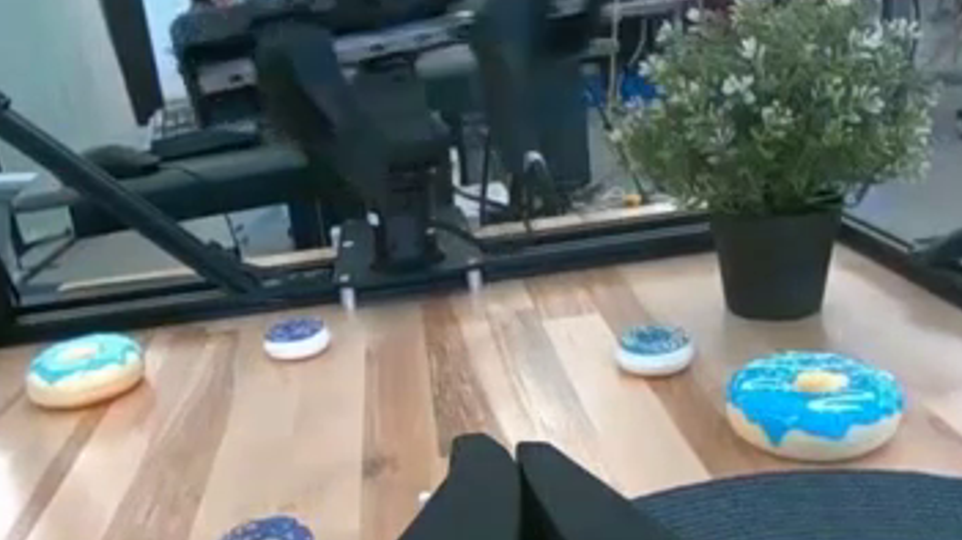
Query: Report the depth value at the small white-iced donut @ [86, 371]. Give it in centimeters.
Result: The depth is 61.0 cm.
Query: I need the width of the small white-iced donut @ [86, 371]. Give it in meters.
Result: Just about 0.080 m.
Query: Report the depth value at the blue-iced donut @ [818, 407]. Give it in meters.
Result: I'd say 0.428 m.
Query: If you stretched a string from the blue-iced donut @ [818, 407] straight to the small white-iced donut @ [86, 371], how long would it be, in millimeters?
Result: It comes to 458 mm.
